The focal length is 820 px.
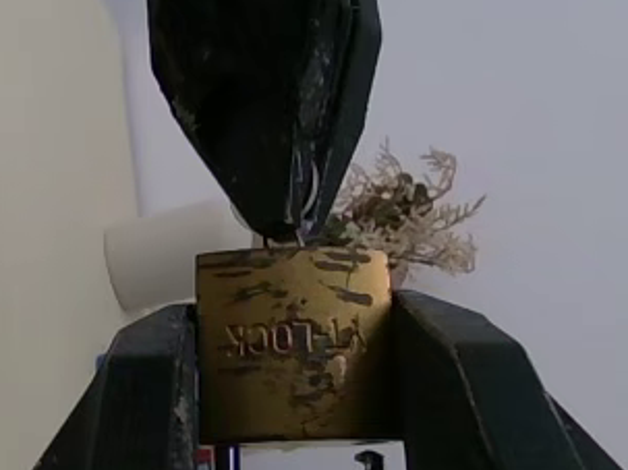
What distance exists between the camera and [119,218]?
65.3cm

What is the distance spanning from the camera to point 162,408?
2.88 inches

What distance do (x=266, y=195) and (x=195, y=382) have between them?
0.085 feet

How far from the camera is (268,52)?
0.101 metres

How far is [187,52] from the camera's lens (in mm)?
104

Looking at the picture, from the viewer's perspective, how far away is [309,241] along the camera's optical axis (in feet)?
0.352

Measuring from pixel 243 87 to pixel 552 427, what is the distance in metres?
0.055

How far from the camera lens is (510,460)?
0.223ft

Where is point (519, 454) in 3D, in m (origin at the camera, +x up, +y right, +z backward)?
(-0.018, 0.016, -0.069)

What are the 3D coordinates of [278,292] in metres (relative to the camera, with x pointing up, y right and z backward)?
(-0.007, -0.004, -0.096)

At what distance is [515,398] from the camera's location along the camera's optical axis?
74 millimetres

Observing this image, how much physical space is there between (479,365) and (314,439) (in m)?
0.023

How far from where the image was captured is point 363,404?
0.095 m

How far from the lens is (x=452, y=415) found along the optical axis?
0.078 metres

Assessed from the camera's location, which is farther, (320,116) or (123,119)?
(123,119)

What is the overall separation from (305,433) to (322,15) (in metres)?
0.050

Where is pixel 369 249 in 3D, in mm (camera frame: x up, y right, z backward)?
(-2, 6, -100)

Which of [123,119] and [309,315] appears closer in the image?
[309,315]

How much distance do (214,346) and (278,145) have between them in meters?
0.027
